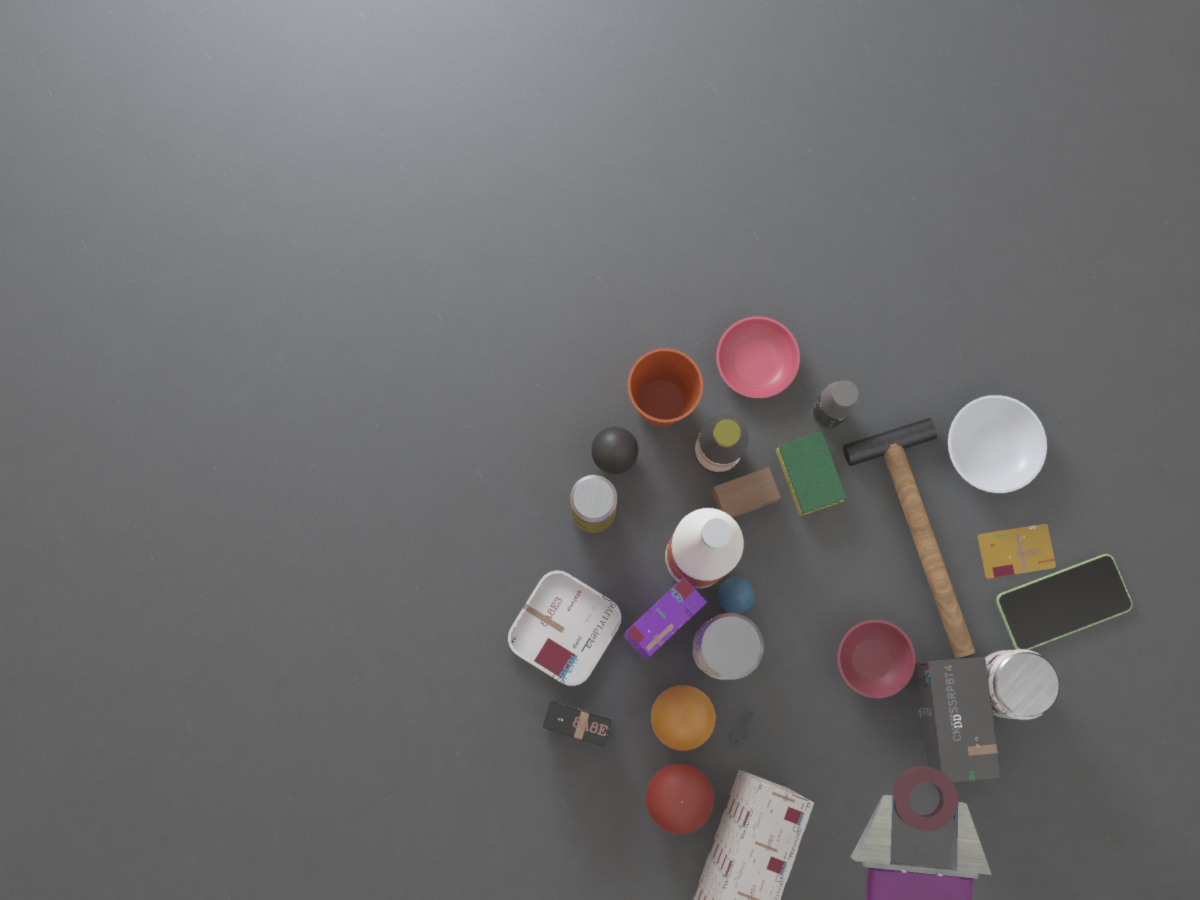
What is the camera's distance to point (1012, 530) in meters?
1.82

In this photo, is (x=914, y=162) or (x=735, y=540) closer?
(x=735, y=540)

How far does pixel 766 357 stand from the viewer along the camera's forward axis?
1.85 m

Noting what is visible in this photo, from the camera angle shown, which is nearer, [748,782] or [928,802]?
[748,782]

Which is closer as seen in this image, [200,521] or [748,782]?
[748,782]

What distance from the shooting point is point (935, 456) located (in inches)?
72.18

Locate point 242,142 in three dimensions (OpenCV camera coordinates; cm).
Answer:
(-44.7, -38.5, 189.0)

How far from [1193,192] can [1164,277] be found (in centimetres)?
11.7

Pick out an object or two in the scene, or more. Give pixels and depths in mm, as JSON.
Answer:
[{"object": "hammer", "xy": [917, 518], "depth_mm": 1796}]

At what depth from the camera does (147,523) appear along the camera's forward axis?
1818 millimetres

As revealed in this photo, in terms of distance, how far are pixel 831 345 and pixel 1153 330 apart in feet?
1.30

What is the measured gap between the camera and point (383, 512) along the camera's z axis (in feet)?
5.97

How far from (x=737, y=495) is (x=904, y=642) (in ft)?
0.86

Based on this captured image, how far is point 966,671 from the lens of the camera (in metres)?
1.72

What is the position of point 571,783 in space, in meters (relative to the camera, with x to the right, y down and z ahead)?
(-0.033, 0.391, 1.773)

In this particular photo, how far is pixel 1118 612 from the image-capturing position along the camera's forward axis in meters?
1.80

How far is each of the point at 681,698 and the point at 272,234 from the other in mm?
758

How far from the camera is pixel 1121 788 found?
69.87 inches
